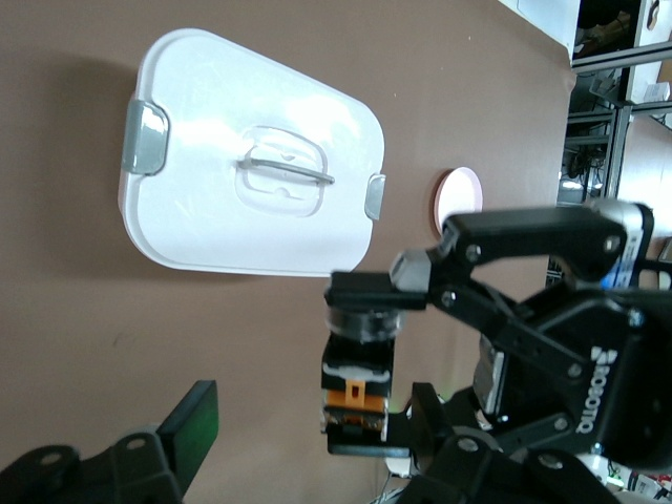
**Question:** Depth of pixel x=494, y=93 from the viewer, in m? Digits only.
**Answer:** 1.018

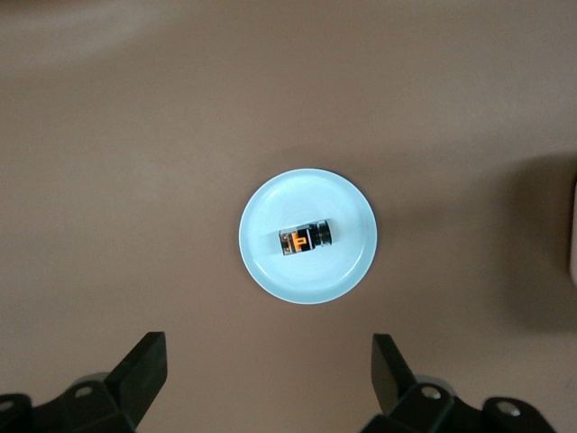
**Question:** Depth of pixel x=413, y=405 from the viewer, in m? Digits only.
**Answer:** 0.099

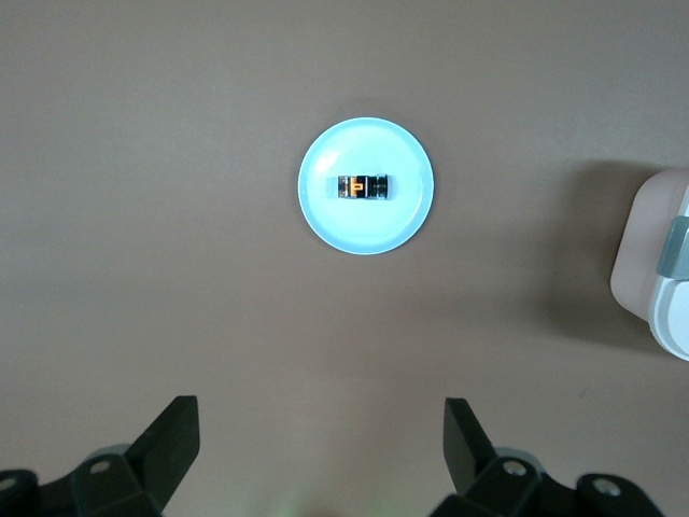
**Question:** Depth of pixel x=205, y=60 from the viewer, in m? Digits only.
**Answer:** 0.570

